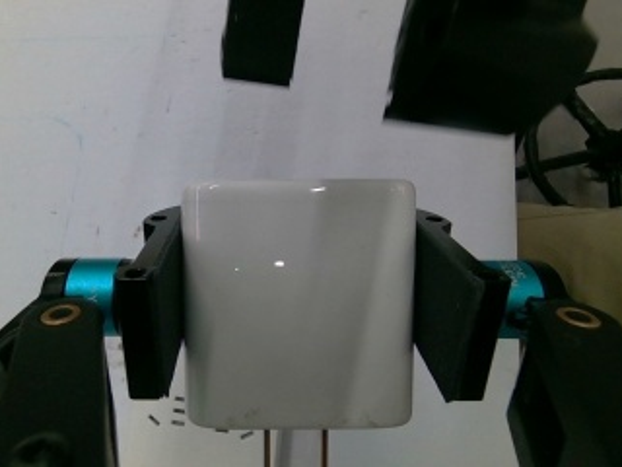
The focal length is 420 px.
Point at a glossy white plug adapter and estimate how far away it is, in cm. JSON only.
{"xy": [298, 248], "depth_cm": 7.3}
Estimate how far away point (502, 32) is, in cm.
6.2
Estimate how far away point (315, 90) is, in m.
0.299
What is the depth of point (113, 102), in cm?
32.3
